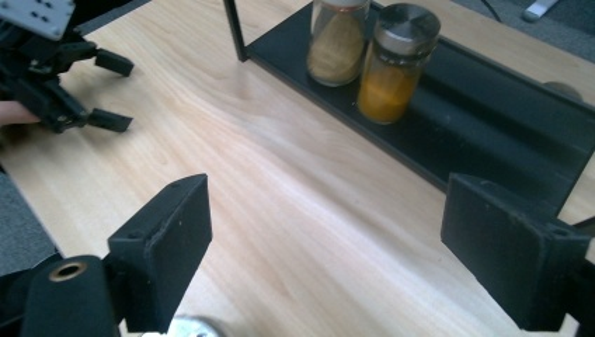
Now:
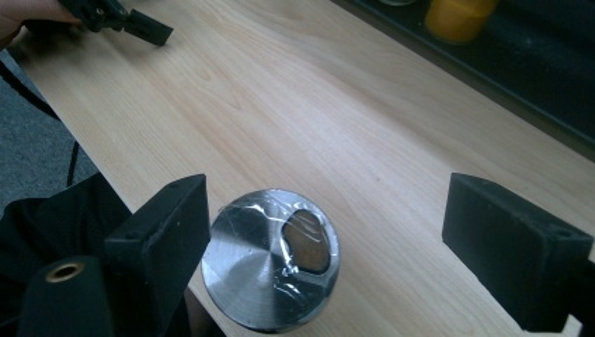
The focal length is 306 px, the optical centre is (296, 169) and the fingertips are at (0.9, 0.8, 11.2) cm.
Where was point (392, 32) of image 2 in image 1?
[330, 111]
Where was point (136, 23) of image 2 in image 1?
[98, 119]
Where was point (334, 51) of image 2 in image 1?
[278, 130]
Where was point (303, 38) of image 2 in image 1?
[251, 118]
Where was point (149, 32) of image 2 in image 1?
[110, 125]
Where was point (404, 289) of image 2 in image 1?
out of view
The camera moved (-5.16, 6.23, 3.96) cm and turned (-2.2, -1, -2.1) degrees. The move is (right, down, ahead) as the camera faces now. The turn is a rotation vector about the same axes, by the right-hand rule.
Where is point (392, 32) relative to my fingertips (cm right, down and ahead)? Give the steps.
Same point in image 1: (330, 111)
Lens distortion: small
With the camera's turn undone = (330, 111) rotated by (2.2, 1, 2.1) degrees = (338, 100)
Shift in y = 100 - 32 = 68 px
Pixels from centre = 100 - 169 = -69 px
Depth = (focal length × move down - pixels from centre × move ahead) / shift = (306 × 6.23 - (-69) × 3.96) / 68 = (1906.38 - (-273.24)) / 68 = 2179.62 / 68 = 32.1 cm
Right of the camera ≈ 10.2 cm
Down from the camera ≈ -14.5 cm
From the fingertips = (right, down, depth) - fingertips = (10.2, -14.5, 32.1) - (0.9, 0.8, 11.2) = (9.3, -15.3, 20.9) cm
Between the fingers? no
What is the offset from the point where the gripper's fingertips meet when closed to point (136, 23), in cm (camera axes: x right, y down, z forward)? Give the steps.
Same point in image 1: (98, 119)
Lens distortion: small
With the camera's turn undone = (98, 119) rotated by (2.2, 1, 2.1) degrees = (106, 100)
Shift in y = 100 - 23 = 77 px
Pixels from centre = 100 - 169 = -69 px
Depth = (focal length × move down - pixels from centre × move ahead) / shift = (306 × 6.23 - (-69) × 3.96) / 77 = (1906.38 - (-273.24)) / 77 = 2179.62 / 77 = 28.3 cm
Right of the camera ≈ -14.9 cm
Down from the camera ≈ -13.7 cm
From the fingertips = (right, down, depth) - fingertips = (-14.9, -13.7, 28.3) - (0.9, 0.8, 11.2) = (-15.8, -14.5, 17.1) cm
Between the fingers? no
